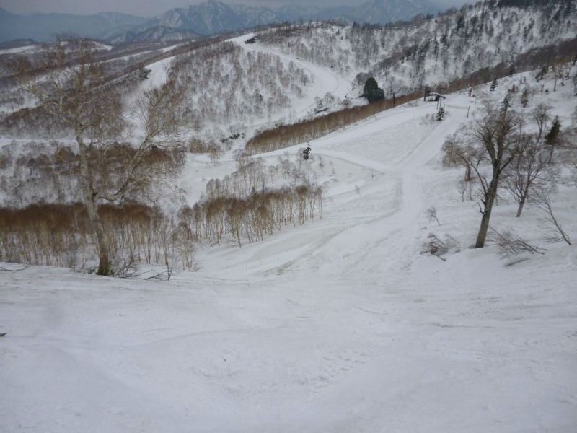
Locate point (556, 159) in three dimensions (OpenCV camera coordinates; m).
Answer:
(34.20, -7.32, 39.47)

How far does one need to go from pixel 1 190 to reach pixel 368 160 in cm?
7934

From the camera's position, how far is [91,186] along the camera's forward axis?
11.9m

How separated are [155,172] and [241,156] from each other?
66.3 m

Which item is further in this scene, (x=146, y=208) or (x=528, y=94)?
(x=528, y=94)

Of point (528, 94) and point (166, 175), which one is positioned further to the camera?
point (528, 94)

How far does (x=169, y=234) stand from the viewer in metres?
41.3

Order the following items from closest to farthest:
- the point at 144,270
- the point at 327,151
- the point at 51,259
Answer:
the point at 144,270, the point at 51,259, the point at 327,151

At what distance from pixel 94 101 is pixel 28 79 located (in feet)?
6.25

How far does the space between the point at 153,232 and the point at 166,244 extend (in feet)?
10.7

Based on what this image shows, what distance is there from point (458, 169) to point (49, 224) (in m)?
57.8

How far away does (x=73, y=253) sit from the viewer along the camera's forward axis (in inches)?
1457

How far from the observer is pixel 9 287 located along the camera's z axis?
8.66m

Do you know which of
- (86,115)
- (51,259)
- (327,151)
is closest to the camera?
(86,115)

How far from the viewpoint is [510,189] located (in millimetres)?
25938

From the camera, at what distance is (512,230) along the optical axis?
20.7 metres

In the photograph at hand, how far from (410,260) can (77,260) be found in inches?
1440

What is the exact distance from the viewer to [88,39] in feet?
34.3

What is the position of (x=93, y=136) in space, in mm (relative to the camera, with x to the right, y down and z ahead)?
(-7442, -3068, 11797)

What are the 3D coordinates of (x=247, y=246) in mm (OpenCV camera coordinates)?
(-4455, 3273, 33812)

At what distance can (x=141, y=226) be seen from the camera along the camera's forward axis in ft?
134

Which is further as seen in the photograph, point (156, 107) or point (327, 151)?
point (327, 151)

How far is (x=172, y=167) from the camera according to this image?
15.8 metres
